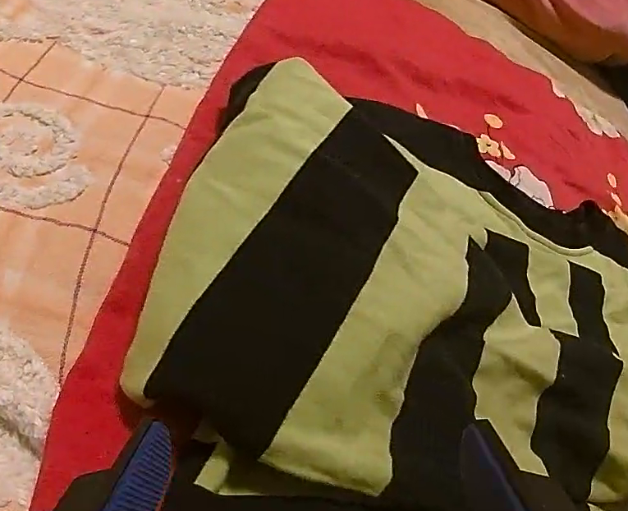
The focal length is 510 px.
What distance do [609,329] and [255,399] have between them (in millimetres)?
284

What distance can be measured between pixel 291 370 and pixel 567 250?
26.9 cm

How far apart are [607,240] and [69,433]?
1.310 feet

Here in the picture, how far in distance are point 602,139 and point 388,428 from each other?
20.02 inches

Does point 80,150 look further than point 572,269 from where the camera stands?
No

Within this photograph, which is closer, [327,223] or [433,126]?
[327,223]

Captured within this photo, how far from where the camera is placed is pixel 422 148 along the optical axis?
0.313m

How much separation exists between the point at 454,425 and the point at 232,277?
10.3 centimetres

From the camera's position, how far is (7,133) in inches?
8.11

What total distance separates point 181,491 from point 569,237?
1.081ft

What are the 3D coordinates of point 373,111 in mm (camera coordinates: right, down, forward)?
(37, -89, 303)

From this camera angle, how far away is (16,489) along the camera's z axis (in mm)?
131

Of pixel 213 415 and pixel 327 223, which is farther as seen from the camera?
pixel 327 223

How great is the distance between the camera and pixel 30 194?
0.643 feet

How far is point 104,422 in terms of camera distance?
14.9cm

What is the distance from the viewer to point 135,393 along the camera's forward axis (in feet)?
0.496

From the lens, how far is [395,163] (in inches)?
8.85

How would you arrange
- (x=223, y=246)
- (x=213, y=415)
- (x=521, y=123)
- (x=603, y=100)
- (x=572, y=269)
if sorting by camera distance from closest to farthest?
(x=213, y=415) < (x=223, y=246) < (x=572, y=269) < (x=521, y=123) < (x=603, y=100)

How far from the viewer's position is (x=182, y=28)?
0.303 m

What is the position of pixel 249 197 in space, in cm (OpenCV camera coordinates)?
(-2.4, -2.2, 18.5)

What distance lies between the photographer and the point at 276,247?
0.177m

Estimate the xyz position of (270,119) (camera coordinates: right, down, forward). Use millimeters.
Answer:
(-18, -57, 205)

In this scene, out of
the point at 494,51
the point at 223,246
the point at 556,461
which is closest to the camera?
the point at 223,246
